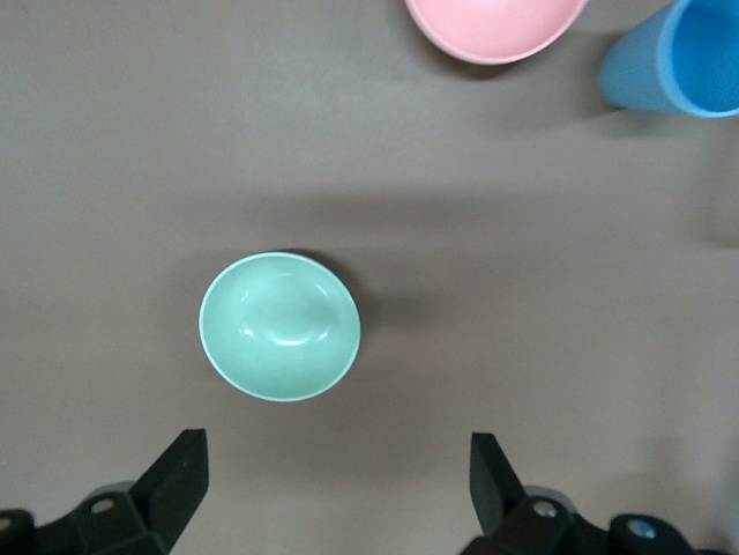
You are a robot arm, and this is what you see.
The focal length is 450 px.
Question: Is the point at column 467, row 399 further away from the camera than the point at column 704, row 20? (Y/N)
Answer: Y

Question: What's the depth to the point at column 19, row 217? Answer in centimetres. Reply in plain English.
Answer: It's roughly 39.7 cm from the lens.

Question: Tell me the distance from the viewpoint to the point at column 502, row 143. Answer in centimetres. Reply in plain English.
Answer: I'd say 38.2 cm.

Question: how far between the point at column 502, row 143 and the point at column 463, row 26
Answer in centimetres. Reply in plain English.
Answer: Roughly 9.8 cm in a straight line.

Question: I'm wondering how far the point at column 704, row 20 is from the point at column 166, row 168. Answer in centimetres. Reply in plain English.
Answer: Estimated: 42.7 cm.

Question: I'd like the distance from the camera to the point at column 360, row 312. Answer in centimetres. Reply in plain English.
Answer: Approximately 42.8 cm.

